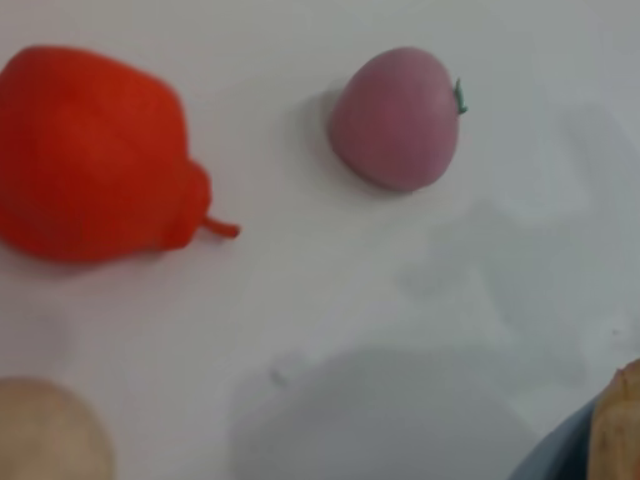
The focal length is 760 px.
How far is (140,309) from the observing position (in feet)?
0.92

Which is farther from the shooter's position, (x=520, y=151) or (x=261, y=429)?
(x=520, y=151)

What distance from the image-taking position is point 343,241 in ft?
1.09

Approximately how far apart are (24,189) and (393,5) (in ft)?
0.84

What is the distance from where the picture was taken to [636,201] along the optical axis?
1.400 ft

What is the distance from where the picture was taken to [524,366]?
34.0 centimetres

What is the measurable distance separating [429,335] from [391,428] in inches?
1.87

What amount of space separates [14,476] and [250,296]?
125mm

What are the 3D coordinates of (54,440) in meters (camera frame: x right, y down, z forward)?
(-0.072, 0.055, 0.205)

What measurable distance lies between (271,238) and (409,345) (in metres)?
0.07

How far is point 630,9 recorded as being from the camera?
521mm

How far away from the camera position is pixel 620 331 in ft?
1.23

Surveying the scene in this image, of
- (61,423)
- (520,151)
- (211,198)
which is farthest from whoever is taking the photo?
(520,151)

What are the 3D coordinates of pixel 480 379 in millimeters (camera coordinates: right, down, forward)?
(68, 59, 327)

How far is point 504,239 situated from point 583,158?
0.289 feet

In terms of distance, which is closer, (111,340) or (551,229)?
(111,340)

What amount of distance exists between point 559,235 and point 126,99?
0.773ft

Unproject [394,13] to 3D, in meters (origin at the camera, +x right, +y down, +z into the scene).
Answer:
(0.040, -0.124, 0.422)

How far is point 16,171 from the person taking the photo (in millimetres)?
239

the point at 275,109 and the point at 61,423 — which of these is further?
the point at 275,109

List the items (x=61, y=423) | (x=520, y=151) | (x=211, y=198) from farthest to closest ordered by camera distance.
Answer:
1. (x=520, y=151)
2. (x=211, y=198)
3. (x=61, y=423)

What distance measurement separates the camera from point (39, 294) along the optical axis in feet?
0.88

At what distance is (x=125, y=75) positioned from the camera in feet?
0.82
